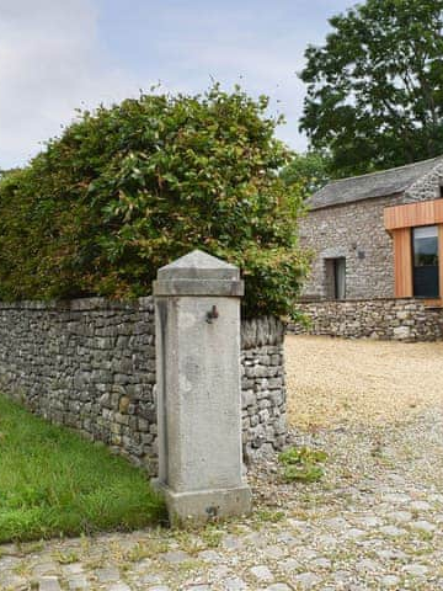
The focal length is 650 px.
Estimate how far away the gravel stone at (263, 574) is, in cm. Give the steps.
Endpoints: (251, 573), (272, 573)
Actual span ≈ 11.5 cm
Span in pixels = 272 - 251 = 21 px
Distance = focal length · actual span / span in pixels = 650 · 11.5 / 21 = 356.0 cm
